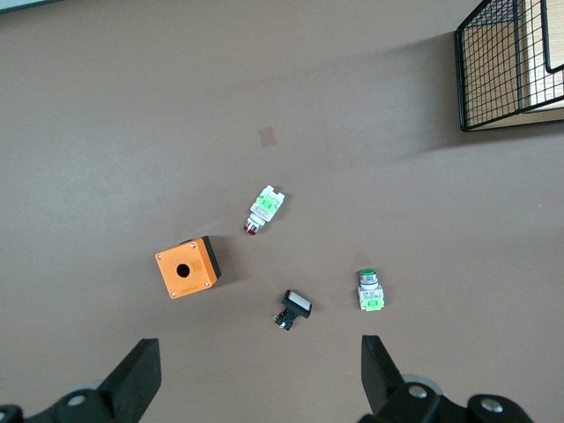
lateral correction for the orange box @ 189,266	Left.
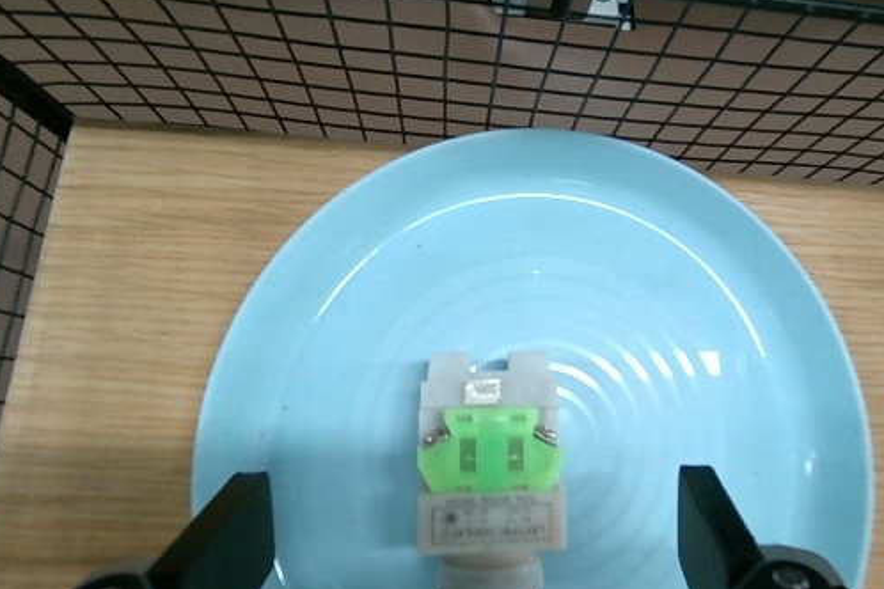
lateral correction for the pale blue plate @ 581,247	Right.
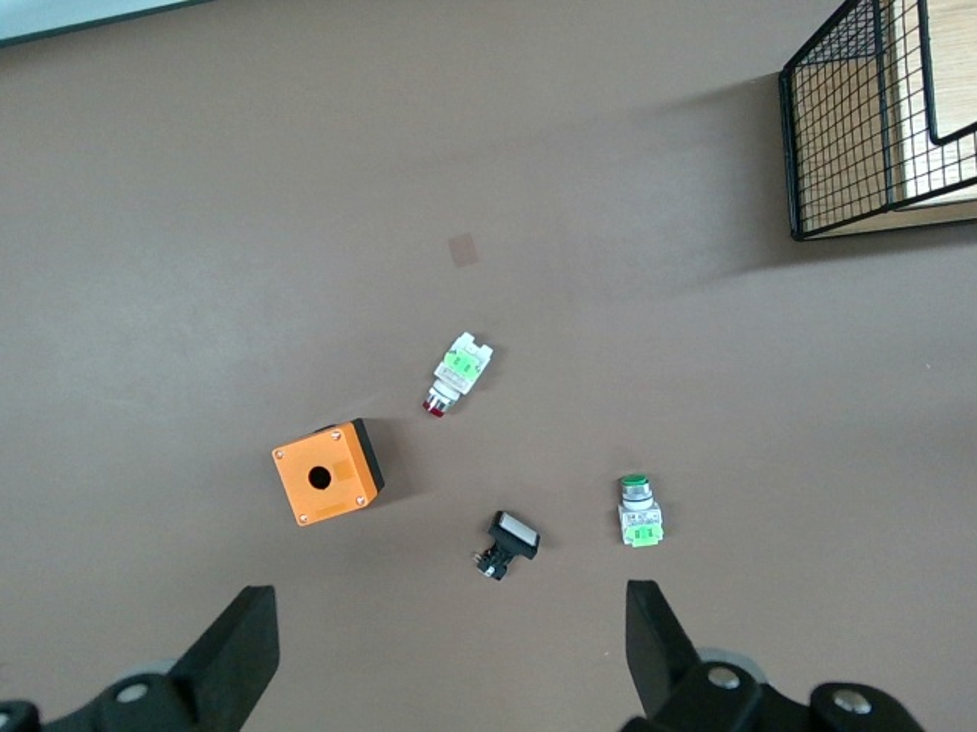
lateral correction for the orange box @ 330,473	Left.
